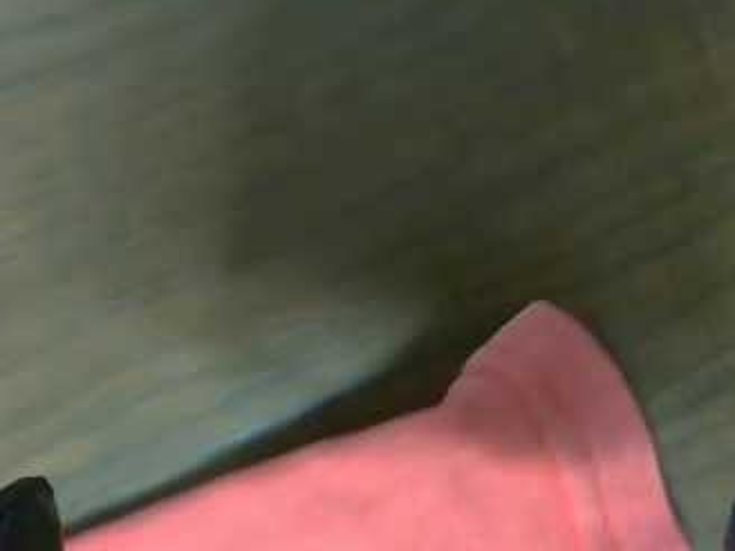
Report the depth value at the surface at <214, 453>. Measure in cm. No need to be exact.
14 cm

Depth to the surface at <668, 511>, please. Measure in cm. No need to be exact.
13 cm

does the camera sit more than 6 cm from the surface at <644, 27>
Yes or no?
yes

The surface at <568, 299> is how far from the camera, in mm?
133 mm

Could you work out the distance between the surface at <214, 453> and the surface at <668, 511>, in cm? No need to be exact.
9 cm

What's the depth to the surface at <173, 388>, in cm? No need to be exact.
14 cm

